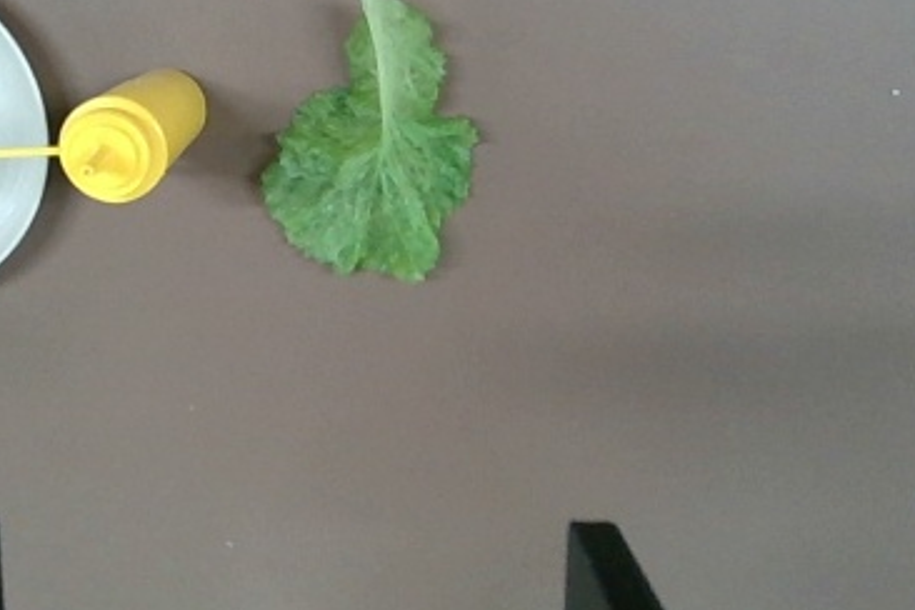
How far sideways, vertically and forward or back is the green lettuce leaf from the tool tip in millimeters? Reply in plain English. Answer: That's 19 mm right, 18 mm up and 391 mm forward.
